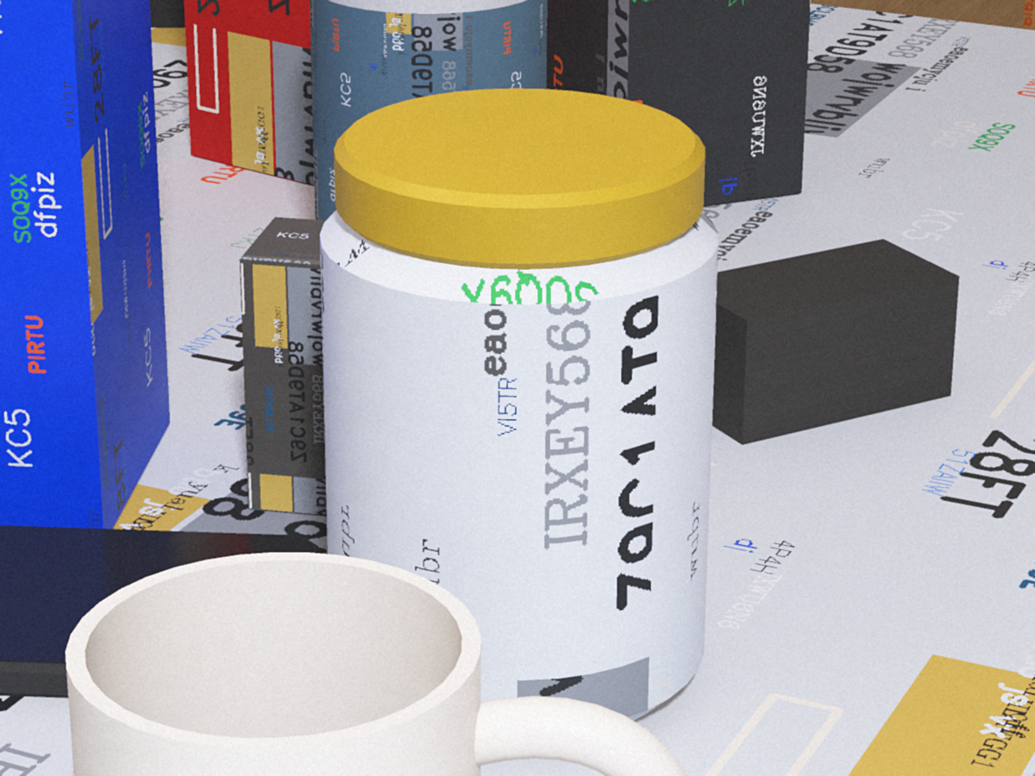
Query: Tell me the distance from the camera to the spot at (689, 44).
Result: About 85 cm.
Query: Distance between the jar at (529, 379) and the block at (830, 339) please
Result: About 20 cm.
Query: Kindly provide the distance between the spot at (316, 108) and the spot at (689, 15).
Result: About 15 cm.
